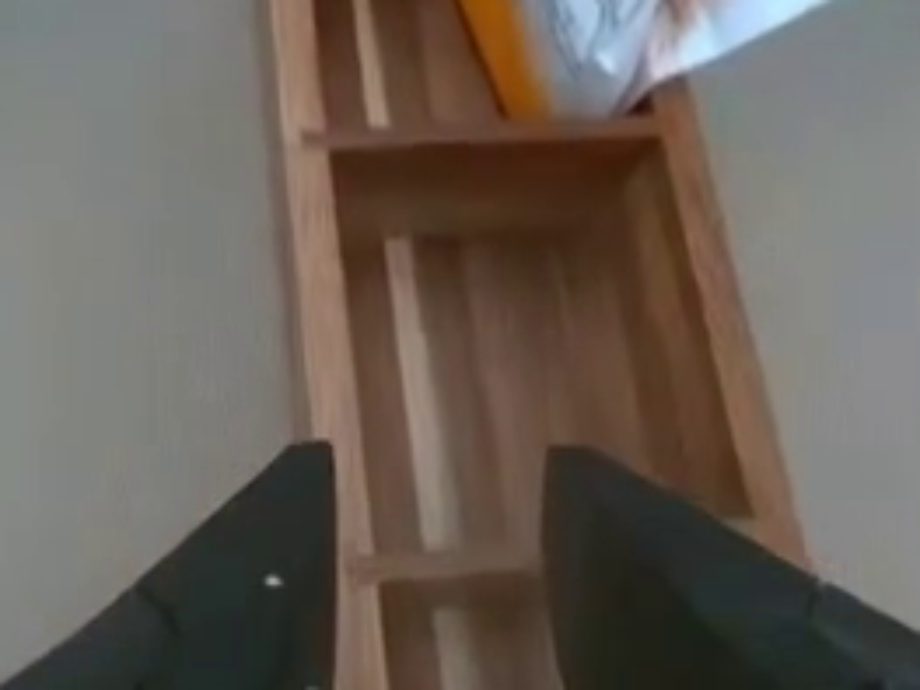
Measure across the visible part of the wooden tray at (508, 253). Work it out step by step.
Actual size ~ 7.8 cm
Edges: (299, 341), (738, 307)
Size in the image = sqrt((738 - 299)**2 + (341 - 307)**2) = 440 px
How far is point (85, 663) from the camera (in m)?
0.063
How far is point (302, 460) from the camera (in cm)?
10.0
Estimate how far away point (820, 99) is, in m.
0.282
